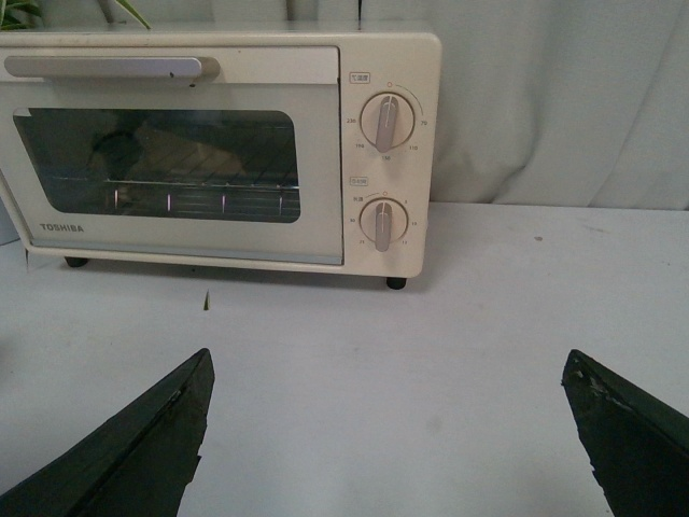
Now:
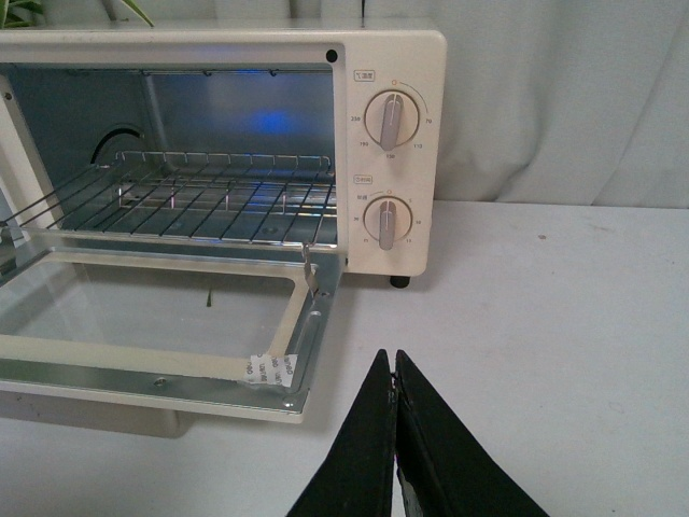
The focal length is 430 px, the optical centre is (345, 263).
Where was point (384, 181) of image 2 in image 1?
[380, 183]
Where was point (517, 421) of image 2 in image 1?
[512, 423]
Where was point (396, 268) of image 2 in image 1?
[392, 270]
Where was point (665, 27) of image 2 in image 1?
[660, 30]
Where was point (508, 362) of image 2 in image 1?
[504, 363]
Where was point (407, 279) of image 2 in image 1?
[403, 280]
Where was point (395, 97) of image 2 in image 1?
[391, 99]
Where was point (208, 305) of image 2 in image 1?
[205, 308]
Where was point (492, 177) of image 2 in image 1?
[489, 178]
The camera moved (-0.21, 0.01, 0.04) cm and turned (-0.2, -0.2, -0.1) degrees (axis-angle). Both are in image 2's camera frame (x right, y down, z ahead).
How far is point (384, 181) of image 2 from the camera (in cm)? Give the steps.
Same point in image 1: (380, 183)
Lens distortion: small
Without the rotation = (380, 183) rotated by (0.2, 0.2, 0.1) degrees = (382, 181)
Shift in x = 382 − 384 = -2 px, too small to triangulate
Depth ≈ 30.6 cm
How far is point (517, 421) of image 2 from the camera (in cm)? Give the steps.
Same point in image 1: (512, 423)
Lens distortion: small
Without the rotation = (512, 423) rotated by (0.2, 0.2, 0.1) degrees = (513, 422)
Shift in x = 513 − 517 = -4 px, too small to triangulate
Depth ≈ 26.7 cm
